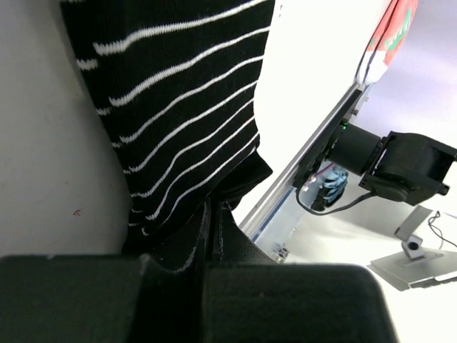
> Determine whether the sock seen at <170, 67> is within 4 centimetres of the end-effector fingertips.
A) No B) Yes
A
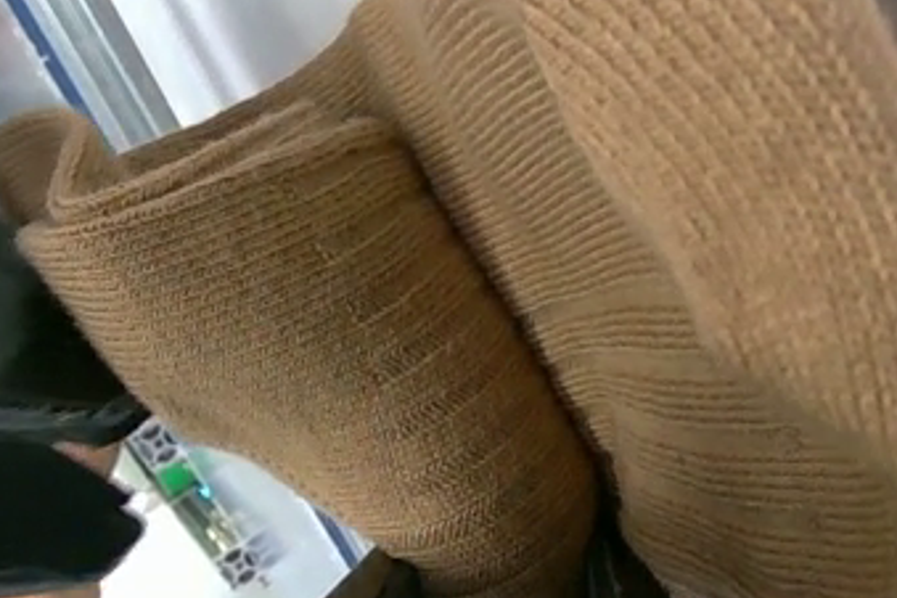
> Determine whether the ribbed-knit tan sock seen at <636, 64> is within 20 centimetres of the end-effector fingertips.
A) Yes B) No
A
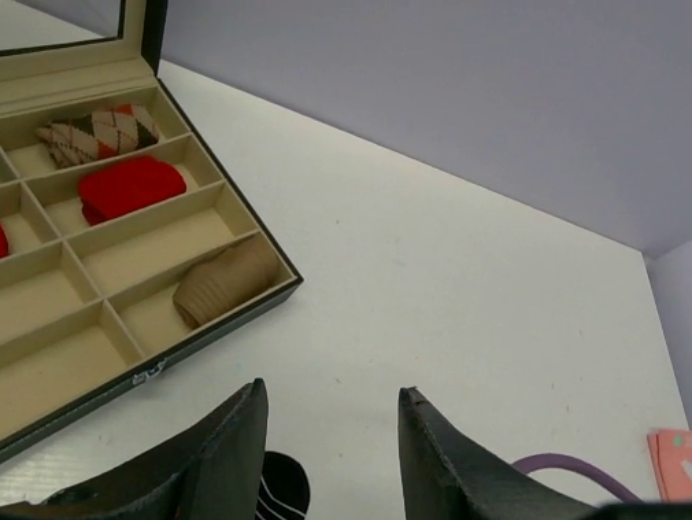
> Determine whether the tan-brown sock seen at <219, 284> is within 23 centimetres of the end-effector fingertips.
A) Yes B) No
B
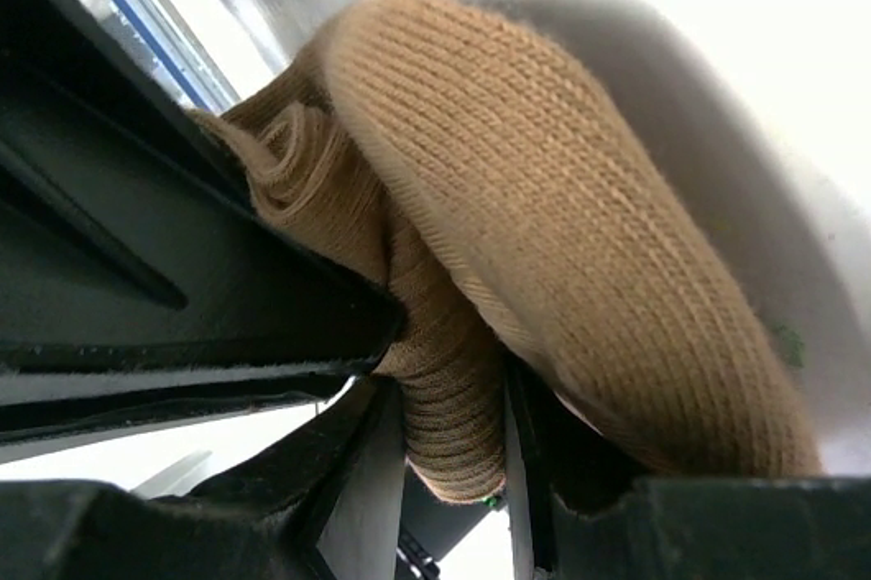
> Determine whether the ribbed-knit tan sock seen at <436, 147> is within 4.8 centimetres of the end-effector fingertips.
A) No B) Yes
A
